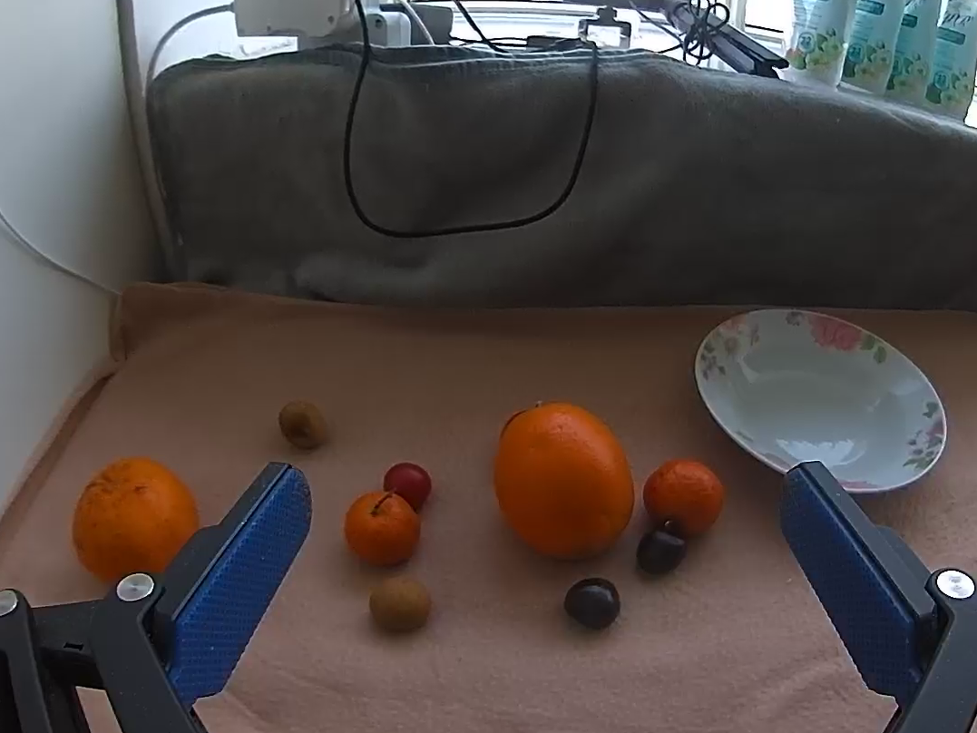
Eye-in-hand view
A curtain drawn across the picture starting from the right side would cover which first, the red cherry tomato at (x=408, y=481) or the large orange at (x=564, y=477)?
The large orange
In a left-right flipped copy of this picture, which side would the large orange at (x=564, y=477) be on relative to the red cherry tomato at (x=408, y=481), left or right?
Left
Would the flowered white bowl at (x=801, y=387) appear on the right or left if this photo were shown mirrored?
Left
